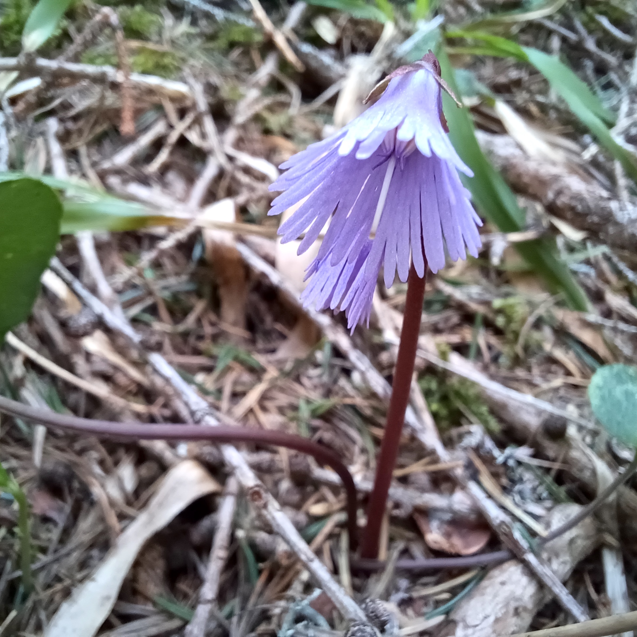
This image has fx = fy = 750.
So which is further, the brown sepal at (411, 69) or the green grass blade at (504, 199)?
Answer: the green grass blade
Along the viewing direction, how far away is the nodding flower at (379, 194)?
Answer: about 5.8 centimetres
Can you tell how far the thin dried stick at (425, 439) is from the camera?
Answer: about 8.3 centimetres
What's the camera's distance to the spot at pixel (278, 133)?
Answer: about 11.2 centimetres
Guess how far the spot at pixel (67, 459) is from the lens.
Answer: about 8.1 centimetres
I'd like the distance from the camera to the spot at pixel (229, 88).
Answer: about 11.2 centimetres
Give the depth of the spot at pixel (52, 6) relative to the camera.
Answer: about 9.7 centimetres
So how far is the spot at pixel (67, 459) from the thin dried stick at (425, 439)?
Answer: about 3.9 centimetres
